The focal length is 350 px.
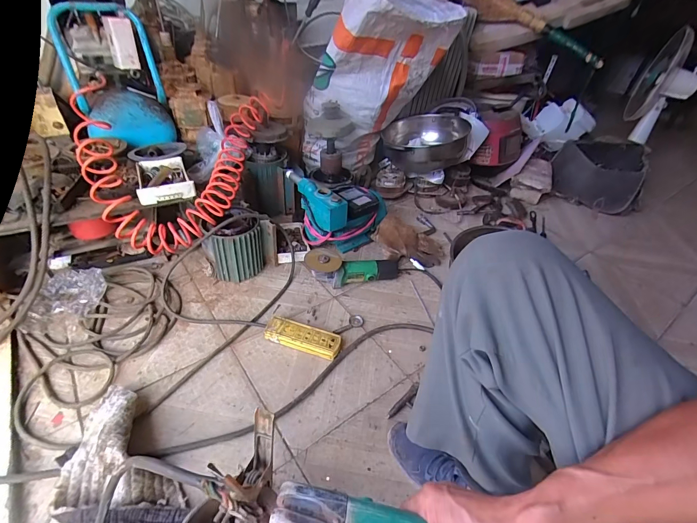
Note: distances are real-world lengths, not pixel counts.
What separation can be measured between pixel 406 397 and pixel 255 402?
31.5 cm

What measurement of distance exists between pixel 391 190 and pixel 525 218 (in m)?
0.536

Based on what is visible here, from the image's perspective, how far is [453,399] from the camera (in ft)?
1.624

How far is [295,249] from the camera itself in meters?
1.052

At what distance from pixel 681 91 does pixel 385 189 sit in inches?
64.04

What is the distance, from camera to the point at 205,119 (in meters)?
1.202

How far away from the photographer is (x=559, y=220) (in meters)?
1.394

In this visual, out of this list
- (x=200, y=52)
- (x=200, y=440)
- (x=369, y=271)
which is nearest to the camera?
(x=200, y=440)

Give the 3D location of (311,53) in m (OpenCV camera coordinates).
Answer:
(-0.182, -1.022, 1.705)

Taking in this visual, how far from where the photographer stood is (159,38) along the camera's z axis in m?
1.283

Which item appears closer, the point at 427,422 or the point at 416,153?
the point at 427,422

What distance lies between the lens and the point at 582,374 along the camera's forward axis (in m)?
0.350

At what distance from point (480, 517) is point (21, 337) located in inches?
38.09

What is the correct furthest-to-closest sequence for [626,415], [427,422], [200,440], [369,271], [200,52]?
[200,52]
[369,271]
[200,440]
[427,422]
[626,415]

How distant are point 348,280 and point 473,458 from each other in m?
0.567

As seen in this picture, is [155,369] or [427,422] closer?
[427,422]

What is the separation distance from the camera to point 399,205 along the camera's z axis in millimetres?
1392

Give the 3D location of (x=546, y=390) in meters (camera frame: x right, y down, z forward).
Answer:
(0.204, 0.133, 0.356)

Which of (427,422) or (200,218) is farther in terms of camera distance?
(200,218)

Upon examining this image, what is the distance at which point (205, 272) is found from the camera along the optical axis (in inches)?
38.00

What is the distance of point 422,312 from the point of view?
0.940 meters

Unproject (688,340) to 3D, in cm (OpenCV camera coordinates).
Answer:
(94.1, 21.9, 95.9)

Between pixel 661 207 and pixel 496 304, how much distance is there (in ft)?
5.429
